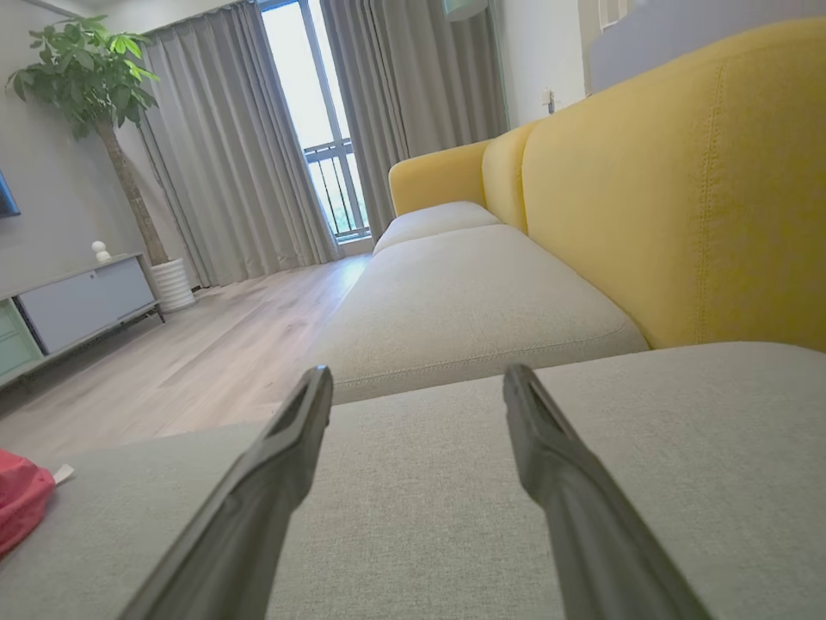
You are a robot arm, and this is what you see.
1. Out of the plant and the seat, which is closer in? Tell me briefly.
The seat, it seems.
2. I'm curious how wide the cabinet is. Tell me briefly.
About 1.1 ft, judging by the image.
3. Say the depth of the cabinet. Answer in a sentence.
The cabinet sits about 6.5 ft away.
4. Distance between the seat and the plant please
Answer in a sentence.
It's about 11.5 ft.
